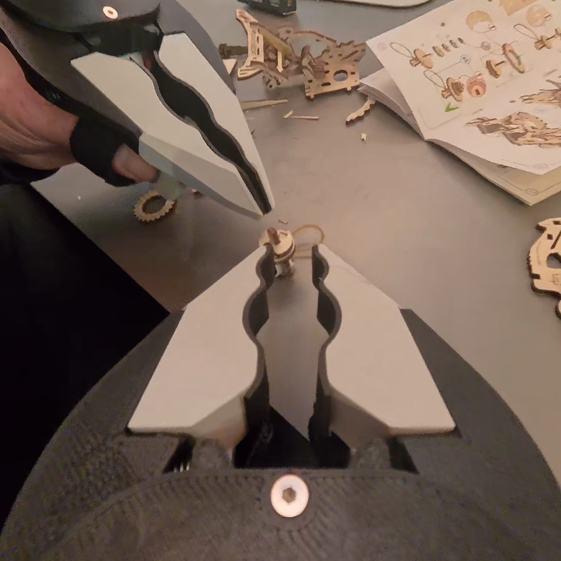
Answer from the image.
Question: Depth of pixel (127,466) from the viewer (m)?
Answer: Approximately 0.058 m.

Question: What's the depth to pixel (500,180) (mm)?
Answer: Approximately 189 mm.

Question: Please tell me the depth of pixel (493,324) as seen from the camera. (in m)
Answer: Approximately 0.153 m.

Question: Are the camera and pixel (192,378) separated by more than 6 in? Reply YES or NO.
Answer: NO.

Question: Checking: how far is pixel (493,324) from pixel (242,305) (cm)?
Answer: Approximately 13.1 cm.

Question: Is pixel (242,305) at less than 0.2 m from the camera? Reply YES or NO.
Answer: YES.

